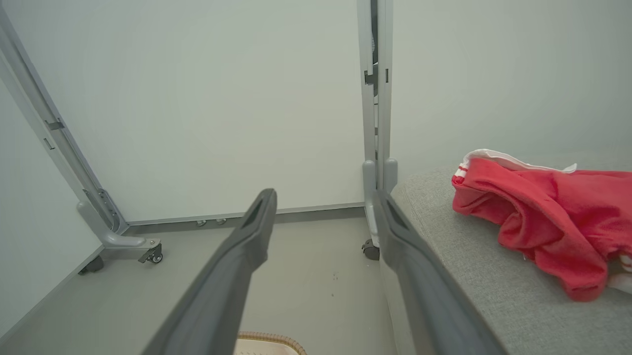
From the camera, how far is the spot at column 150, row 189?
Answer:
Roughly 85.3 centimetres from the viewpoint.
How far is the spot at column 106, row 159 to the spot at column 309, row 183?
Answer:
roughly 69.5 centimetres
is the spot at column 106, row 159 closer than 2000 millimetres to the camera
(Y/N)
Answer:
Y
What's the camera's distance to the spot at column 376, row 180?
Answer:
79.4 centimetres, roughly.
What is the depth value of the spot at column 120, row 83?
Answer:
Approximately 68.0 centimetres.
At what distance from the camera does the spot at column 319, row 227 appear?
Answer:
86.2 centimetres.
